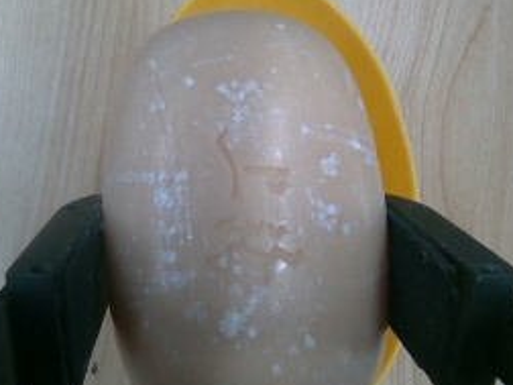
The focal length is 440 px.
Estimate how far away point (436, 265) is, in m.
0.07
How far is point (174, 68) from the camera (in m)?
0.08
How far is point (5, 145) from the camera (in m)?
0.18
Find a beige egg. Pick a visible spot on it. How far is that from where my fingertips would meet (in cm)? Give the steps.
Where the fingertips would meet: pixel (239, 229), depth ≈ 11.2 cm
Beige egg: pixel (245, 206), depth ≈ 7.2 cm
Ahead = object depth - fingertip depth = 7.2 - 11.2 = -4.0 cm
Right of the fingertips ≈ -0.2 cm
Down from the fingertips ≈ -0.6 cm
Straight-line distance = √(ahead² + right² + down²) = √((-4.0)² + (-0.2)² + (-0.6)²) = 4.0 cm
